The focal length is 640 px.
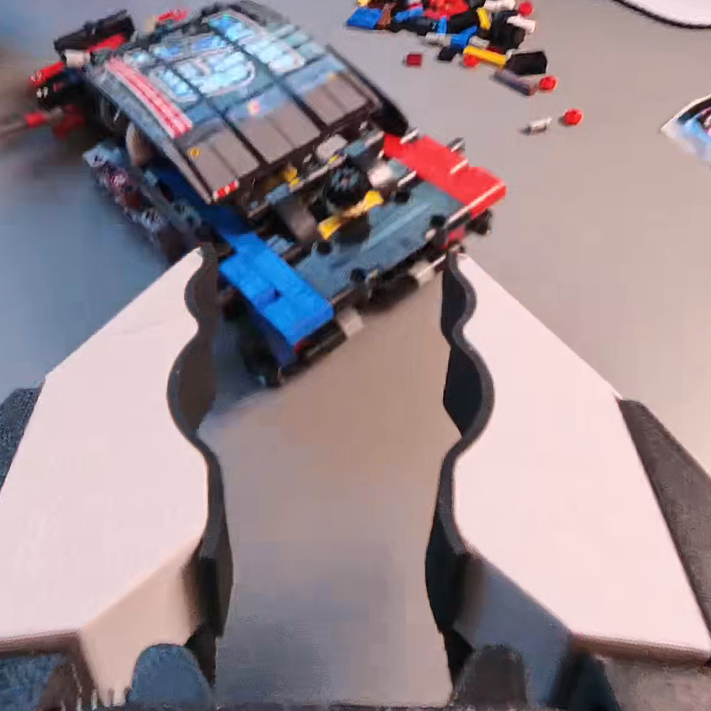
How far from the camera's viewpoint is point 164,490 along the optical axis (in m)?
0.078

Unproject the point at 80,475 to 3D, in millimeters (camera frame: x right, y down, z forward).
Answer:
(-34, 14, 79)

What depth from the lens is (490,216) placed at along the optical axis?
0.257 m

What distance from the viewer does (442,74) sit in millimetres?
317

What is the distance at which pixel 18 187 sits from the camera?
290 mm

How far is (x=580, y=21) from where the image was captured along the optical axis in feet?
1.100

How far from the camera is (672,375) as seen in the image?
215 mm

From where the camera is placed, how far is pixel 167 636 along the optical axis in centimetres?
7.1

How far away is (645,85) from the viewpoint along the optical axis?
11.83 inches

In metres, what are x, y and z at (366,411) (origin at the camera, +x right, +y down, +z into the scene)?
(0.003, 0.017, 0.215)

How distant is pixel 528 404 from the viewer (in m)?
0.092

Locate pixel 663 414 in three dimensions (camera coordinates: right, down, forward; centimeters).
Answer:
(9.8, 1.7, 20.8)
